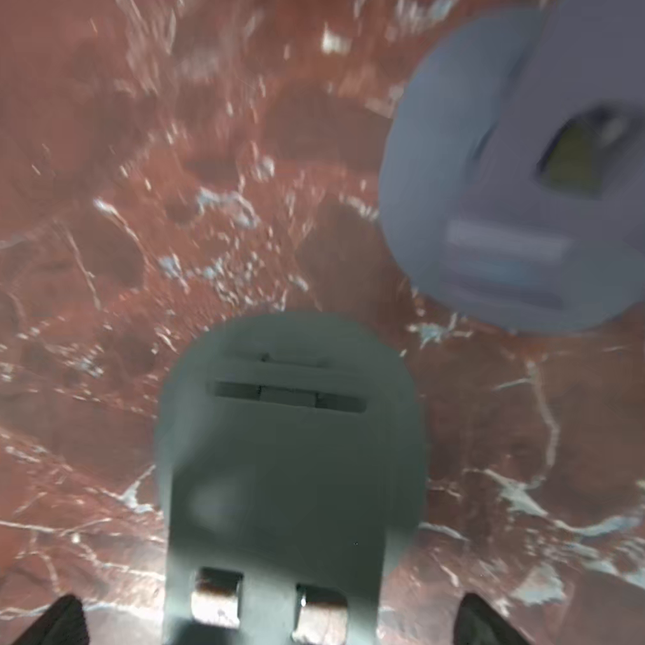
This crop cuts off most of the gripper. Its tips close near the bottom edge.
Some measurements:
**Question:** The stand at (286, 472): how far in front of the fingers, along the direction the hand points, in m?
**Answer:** About 0.03 m

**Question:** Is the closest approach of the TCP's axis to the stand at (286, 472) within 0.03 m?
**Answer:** Yes

